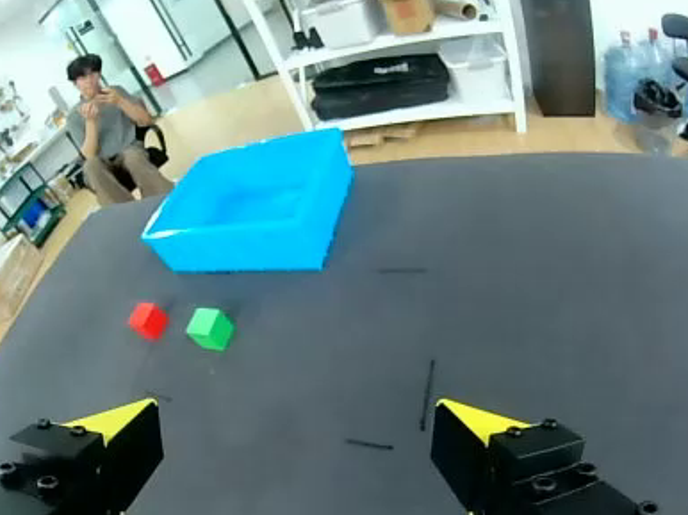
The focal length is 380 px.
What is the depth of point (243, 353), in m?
0.354
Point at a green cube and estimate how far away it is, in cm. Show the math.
Pixel: (209, 328)
Edge pixels: (191, 318), (231, 338)
Span in pixels = √((231 - 191)² + (338 - 318)²) = 45 px
Real span ≈ 4.5 cm
Distance = focal length · real span / span in pixels = 380 · 4.5 / 45 = 38.0 cm
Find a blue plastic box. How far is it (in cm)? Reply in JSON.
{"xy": [255, 207], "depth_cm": 50.5}
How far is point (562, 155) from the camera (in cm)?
35.9
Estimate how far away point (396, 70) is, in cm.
168.0
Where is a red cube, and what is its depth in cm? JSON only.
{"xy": [148, 319], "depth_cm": 40.5}
